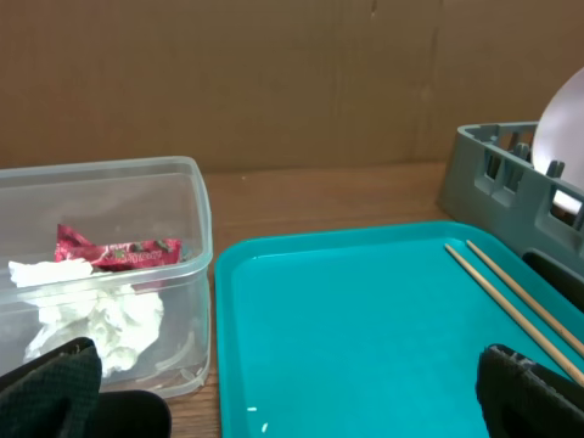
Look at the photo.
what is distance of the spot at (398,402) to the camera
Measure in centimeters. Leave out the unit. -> 27.1
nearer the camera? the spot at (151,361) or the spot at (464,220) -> spot at (151,361)
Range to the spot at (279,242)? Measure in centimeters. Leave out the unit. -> 41.7
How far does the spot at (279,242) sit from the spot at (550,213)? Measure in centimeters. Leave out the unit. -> 26.4
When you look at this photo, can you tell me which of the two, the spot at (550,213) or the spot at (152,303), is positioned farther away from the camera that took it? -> spot at (550,213)
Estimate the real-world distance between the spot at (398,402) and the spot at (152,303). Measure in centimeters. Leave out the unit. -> 17.8
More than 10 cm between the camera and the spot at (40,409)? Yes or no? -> No.
